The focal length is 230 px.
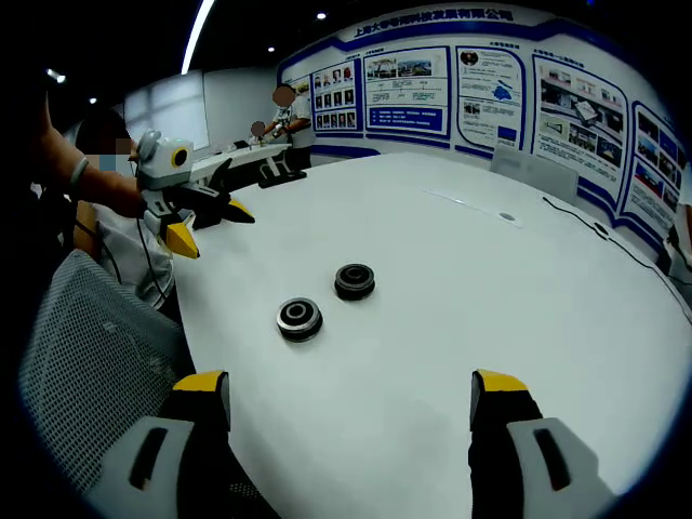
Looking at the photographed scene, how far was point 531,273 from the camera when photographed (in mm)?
265

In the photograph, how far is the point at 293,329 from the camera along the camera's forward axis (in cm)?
19.0

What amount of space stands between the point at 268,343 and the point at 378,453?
0.451ft

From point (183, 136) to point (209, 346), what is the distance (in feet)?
15.191

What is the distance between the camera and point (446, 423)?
130mm

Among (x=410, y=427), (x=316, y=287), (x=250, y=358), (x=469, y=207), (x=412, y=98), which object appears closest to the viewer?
(x=410, y=427)

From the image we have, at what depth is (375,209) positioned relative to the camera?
1.462ft

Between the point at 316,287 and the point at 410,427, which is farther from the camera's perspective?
the point at 316,287

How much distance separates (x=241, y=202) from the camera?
1.752 feet

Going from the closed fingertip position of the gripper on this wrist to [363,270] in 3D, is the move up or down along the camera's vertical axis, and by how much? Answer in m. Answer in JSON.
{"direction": "up", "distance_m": 0.058}

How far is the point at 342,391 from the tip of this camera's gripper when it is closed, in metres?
0.050

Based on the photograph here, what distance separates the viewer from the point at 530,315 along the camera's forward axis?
203mm

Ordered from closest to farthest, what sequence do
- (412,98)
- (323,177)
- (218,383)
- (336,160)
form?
(218,383)
(323,177)
(412,98)
(336,160)

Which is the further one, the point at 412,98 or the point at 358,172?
the point at 412,98

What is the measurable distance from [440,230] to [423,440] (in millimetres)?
326

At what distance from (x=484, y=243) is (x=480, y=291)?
129 millimetres

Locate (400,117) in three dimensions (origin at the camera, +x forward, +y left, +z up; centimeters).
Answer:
(211.6, -56.2, 167.8)

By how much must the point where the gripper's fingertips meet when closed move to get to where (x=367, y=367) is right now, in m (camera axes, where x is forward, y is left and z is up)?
(0.052, -0.010, -0.021)

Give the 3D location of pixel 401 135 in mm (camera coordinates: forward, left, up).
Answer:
(2247, -584, 1498)

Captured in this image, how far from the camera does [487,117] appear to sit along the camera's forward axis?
4.785 ft

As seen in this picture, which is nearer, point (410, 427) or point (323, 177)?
point (410, 427)

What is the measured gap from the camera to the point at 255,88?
125.41 inches

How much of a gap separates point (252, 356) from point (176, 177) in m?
0.247

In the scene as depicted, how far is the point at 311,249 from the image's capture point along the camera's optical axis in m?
0.328

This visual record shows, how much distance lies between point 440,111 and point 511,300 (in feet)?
7.611

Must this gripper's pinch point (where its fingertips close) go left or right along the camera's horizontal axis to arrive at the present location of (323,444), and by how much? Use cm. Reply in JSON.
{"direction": "left", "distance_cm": 2.2}

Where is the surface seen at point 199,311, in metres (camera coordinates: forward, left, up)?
(0.227, 0.180, -0.053)
